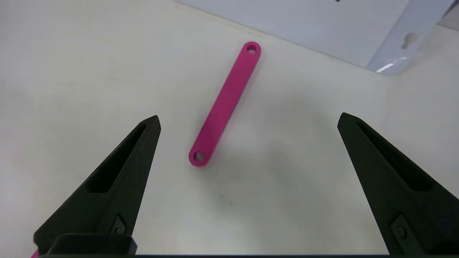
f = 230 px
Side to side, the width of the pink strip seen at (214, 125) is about 1.9 cm.
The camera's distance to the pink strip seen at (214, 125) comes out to 20.8 cm.
